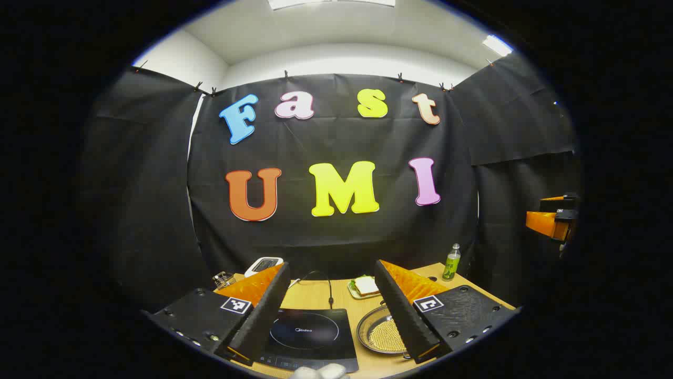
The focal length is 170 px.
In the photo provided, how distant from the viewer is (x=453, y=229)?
75.6cm

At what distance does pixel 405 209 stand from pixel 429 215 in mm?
157

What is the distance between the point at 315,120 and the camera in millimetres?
810

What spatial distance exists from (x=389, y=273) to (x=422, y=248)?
848 millimetres

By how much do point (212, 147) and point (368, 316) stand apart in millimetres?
1155

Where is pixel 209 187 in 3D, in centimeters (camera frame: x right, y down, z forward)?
(-67.3, -2.7, 71.0)

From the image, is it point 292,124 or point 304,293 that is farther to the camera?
point 292,124

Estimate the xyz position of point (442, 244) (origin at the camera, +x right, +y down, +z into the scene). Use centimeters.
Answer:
(60.3, 33.5, 76.5)

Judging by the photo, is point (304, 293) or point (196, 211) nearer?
point (304, 293)

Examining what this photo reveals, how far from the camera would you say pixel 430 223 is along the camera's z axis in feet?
2.60

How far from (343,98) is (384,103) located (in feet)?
0.81

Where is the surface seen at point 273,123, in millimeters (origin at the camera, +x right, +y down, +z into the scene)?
(-338, -416, 791)

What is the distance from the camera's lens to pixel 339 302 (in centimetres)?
50.5

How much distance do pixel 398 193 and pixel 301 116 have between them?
0.69m

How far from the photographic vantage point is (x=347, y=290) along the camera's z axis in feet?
1.94

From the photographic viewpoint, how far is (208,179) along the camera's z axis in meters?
0.71

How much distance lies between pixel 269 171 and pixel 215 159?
1.152ft

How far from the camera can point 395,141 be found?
0.83m

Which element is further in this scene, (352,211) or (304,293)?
(352,211)

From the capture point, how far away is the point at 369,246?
0.78 m

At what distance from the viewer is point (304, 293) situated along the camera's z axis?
0.57 meters
